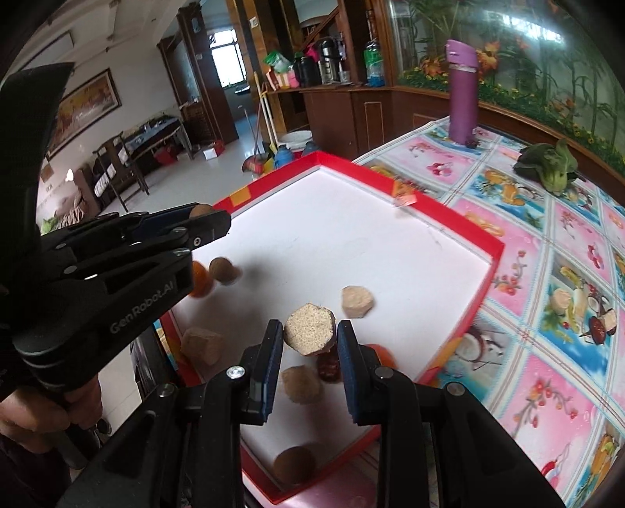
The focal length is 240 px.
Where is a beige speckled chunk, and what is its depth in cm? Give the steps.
Position in the image: (356, 302)
Edge pixels: (341, 302), (373, 302)
Apparent size = 373 − 341 = 32 px
True size ≈ 2.3 cm
Distance from the camera = focal length × true size / apparent size = 240 × 2.3 / 32 = 17.2 cm
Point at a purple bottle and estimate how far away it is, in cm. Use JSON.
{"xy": [465, 118], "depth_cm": 33.2}
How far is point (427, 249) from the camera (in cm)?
20.6
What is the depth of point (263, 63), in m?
1.39
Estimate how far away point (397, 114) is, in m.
1.16
